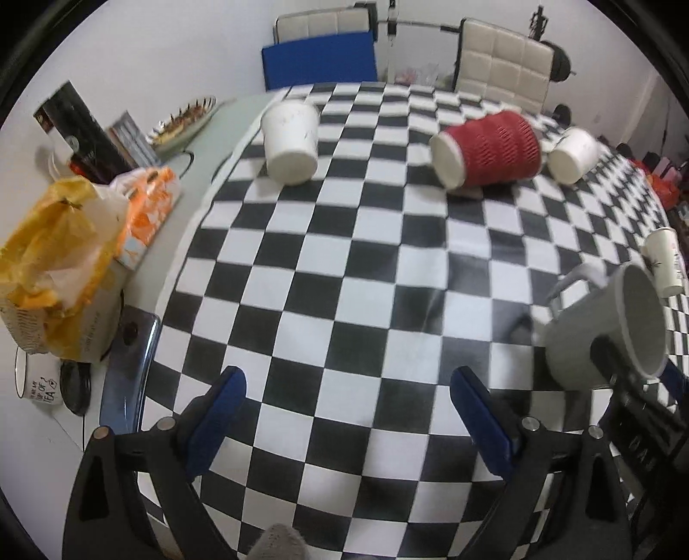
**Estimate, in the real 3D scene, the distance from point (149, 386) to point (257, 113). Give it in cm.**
They're about 44.1 cm apart.

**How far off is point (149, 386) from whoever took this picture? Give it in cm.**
About 19.6 cm.

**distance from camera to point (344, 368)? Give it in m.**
0.195 m, roughly.

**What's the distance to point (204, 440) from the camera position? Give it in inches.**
2.8 in from the camera.

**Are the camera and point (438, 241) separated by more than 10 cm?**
Yes

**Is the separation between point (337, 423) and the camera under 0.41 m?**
Yes

